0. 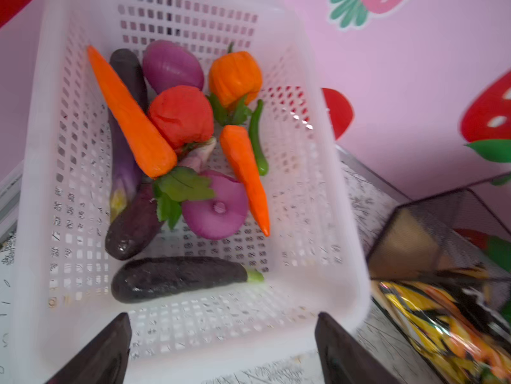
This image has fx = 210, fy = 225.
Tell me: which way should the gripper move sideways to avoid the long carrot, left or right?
right

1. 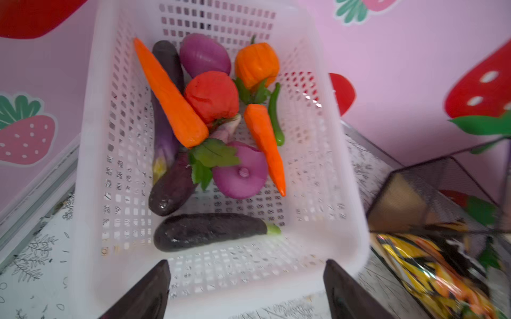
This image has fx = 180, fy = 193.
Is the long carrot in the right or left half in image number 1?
left

